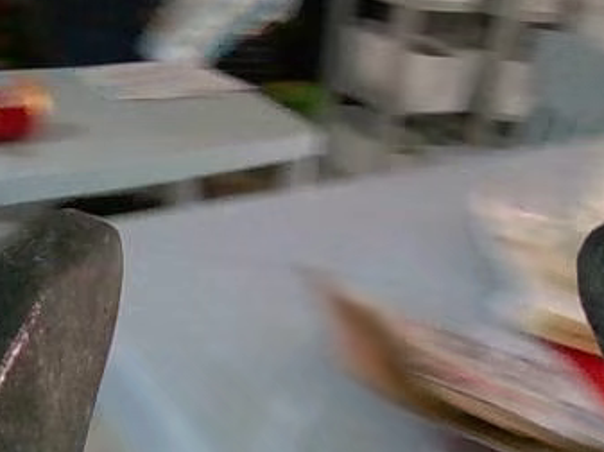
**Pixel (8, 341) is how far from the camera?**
2.6 inches

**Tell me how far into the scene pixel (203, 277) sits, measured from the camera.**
13.2 inches

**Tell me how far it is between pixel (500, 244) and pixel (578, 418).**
5.9 inches

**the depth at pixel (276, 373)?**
11.2 inches

